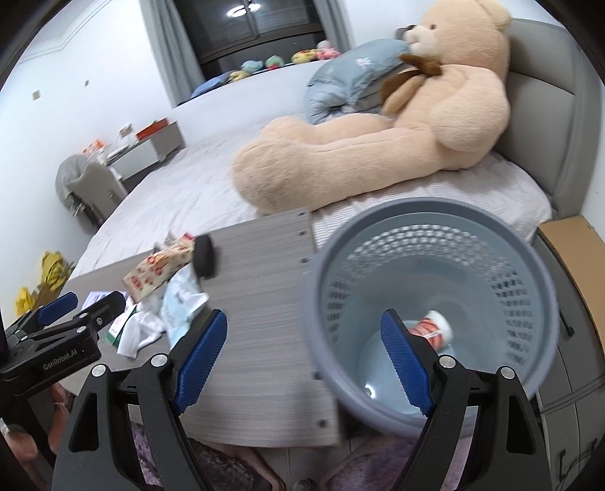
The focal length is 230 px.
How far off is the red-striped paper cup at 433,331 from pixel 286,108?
about 1726 millimeters

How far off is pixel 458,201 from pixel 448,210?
about 19 millimeters

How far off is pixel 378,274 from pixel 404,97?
about 591 millimeters

